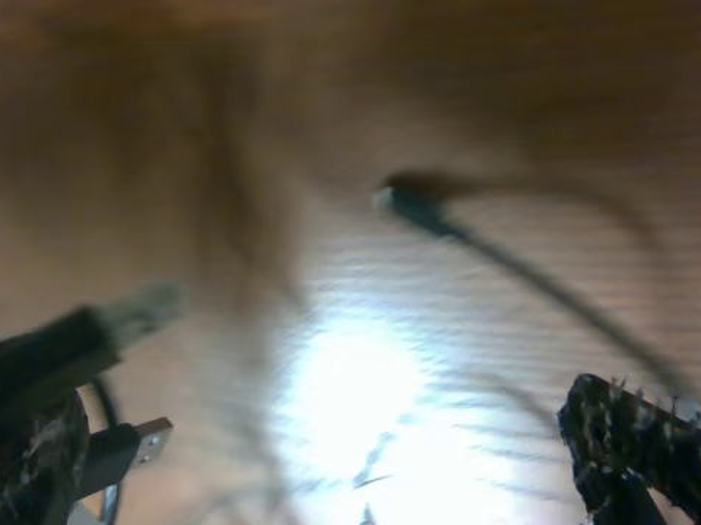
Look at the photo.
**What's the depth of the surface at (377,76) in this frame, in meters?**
Around 0.162 meters.

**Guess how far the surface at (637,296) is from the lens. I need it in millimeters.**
Around 158 millimeters.

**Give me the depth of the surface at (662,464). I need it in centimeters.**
Around 7.2 centimeters.

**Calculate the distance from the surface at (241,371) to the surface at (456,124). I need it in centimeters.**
Around 12.6 centimeters.

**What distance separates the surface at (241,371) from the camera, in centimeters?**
Around 19.4 centimeters.

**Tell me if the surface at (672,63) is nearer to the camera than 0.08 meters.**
No.

